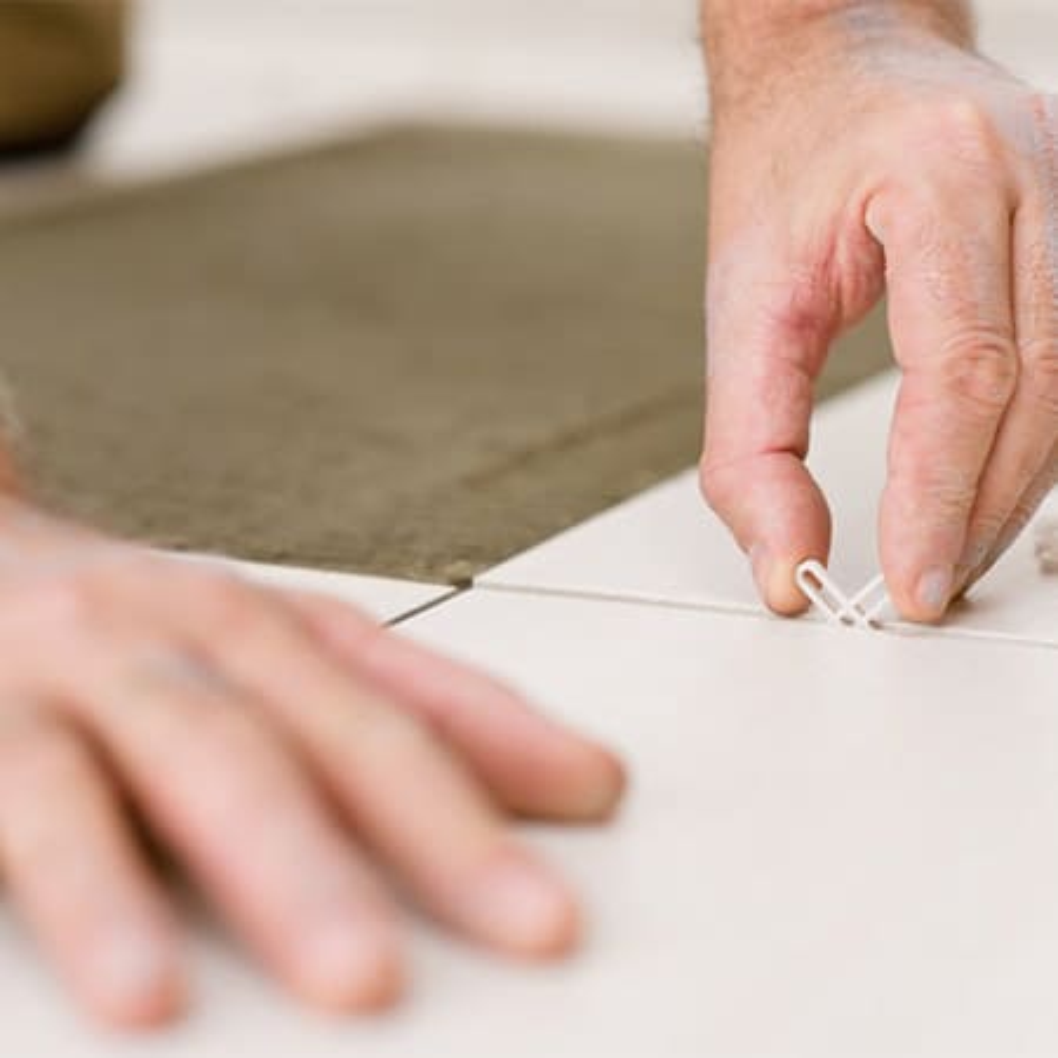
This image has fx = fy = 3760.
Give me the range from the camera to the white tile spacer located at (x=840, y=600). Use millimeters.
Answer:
703 mm.
